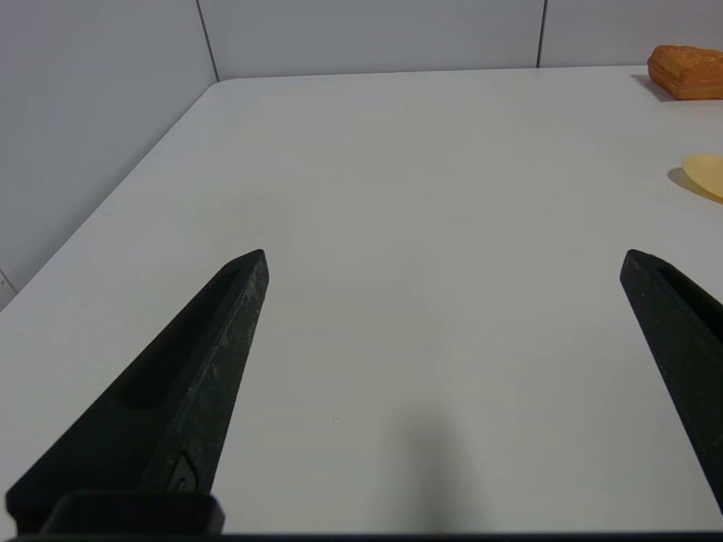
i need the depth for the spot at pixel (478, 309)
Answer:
About 25.7 centimetres.
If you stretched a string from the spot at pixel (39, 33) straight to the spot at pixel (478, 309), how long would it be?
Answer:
Best guess: 33.4 centimetres.
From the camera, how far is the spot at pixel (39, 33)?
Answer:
Maybe 33.5 centimetres.
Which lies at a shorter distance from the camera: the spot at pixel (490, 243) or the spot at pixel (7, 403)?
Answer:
I'd say the spot at pixel (7, 403).
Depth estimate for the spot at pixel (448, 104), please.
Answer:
It's about 49.6 centimetres away.
